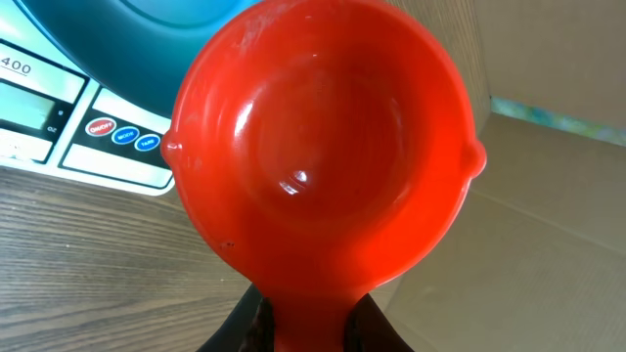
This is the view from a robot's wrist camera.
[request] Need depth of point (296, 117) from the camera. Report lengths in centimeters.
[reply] About 9.7 centimeters.
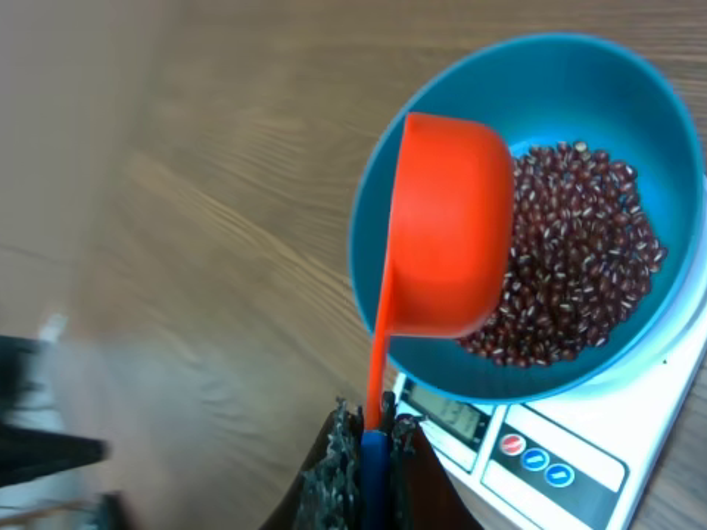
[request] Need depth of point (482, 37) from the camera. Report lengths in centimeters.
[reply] About 36.7 centimeters.
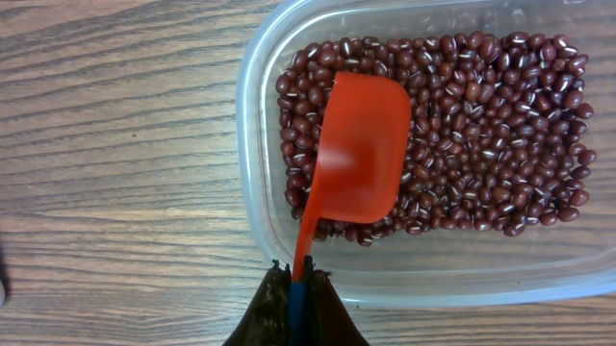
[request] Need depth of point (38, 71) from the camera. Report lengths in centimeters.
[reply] About 17.9 centimeters.
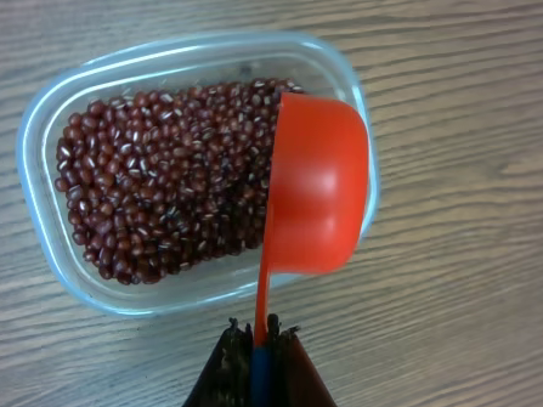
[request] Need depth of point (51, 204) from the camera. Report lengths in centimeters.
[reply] About 16.7 centimeters.
